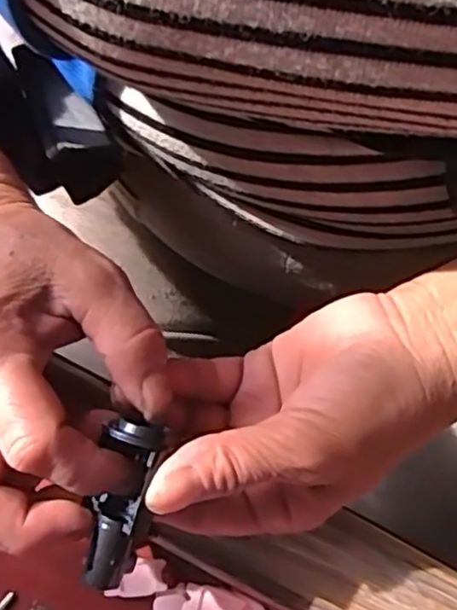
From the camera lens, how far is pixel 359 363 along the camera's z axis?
0.709ft

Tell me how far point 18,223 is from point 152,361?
0.070m

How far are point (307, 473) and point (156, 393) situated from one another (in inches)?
2.17

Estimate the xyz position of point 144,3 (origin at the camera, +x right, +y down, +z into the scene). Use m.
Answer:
(-0.020, -0.073, 0.172)

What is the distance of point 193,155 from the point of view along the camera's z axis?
271mm

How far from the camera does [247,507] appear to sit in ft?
0.744

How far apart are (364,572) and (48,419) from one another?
0.134 meters

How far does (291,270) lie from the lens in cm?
32.4

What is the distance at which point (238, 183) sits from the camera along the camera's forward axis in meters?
0.273

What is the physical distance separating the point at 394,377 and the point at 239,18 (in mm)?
111

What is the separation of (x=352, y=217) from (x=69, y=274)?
0.119 meters

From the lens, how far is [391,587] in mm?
244

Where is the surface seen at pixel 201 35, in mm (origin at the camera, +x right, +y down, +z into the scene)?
(-7, -66, 176)

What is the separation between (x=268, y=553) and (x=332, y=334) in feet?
0.295

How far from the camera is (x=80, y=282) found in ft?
0.740

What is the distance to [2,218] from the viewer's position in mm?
240

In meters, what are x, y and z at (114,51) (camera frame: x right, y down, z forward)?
(-0.031, -0.068, 0.191)

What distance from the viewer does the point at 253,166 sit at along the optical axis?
0.264 metres
